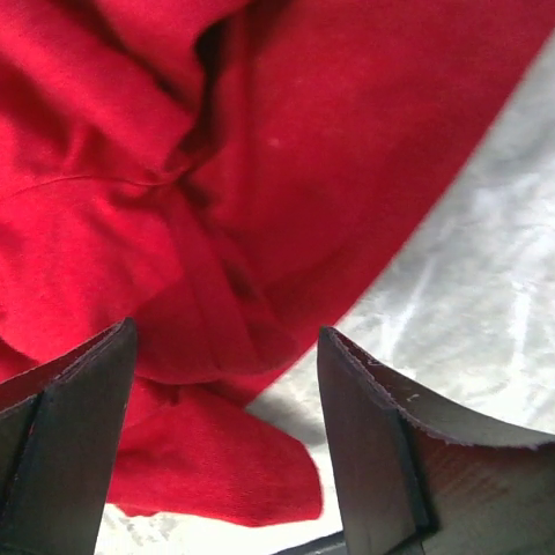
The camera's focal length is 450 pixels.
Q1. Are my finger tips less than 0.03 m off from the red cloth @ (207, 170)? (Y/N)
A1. N

